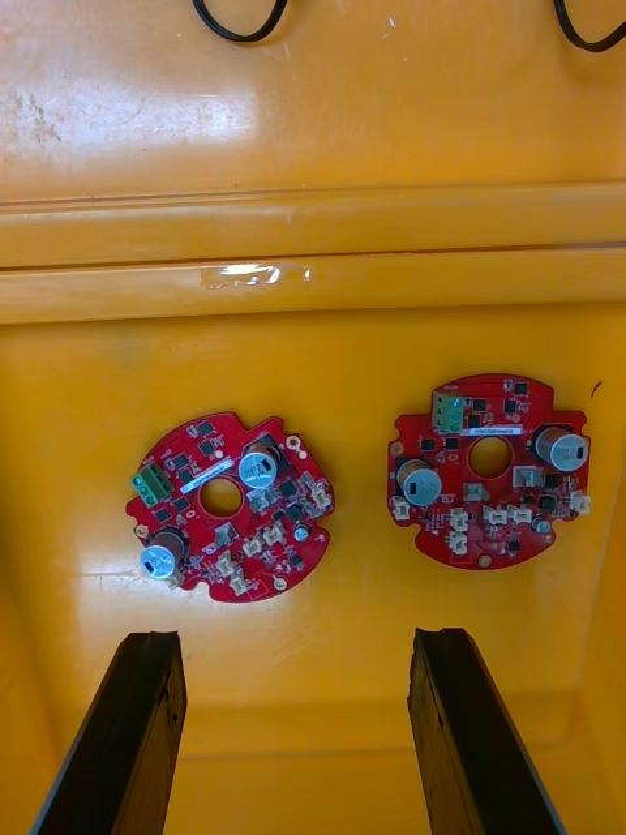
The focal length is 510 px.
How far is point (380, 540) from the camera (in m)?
0.25
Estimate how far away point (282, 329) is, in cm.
21.5
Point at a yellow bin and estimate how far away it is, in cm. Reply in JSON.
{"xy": [338, 222], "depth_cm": 14.0}
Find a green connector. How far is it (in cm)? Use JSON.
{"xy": [150, 485], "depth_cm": 22.2}
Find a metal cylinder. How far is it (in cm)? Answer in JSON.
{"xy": [560, 448], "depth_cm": 21.1}
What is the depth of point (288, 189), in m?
0.20
